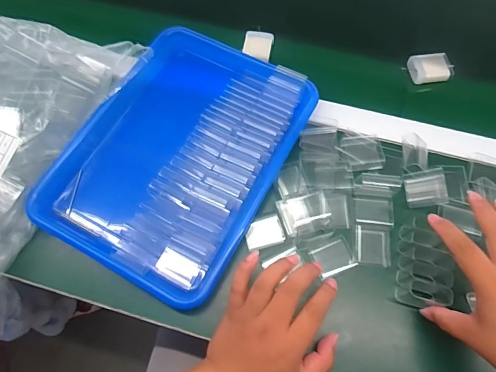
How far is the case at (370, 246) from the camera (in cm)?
43.2
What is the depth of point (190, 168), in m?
0.445
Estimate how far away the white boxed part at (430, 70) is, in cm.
53.1
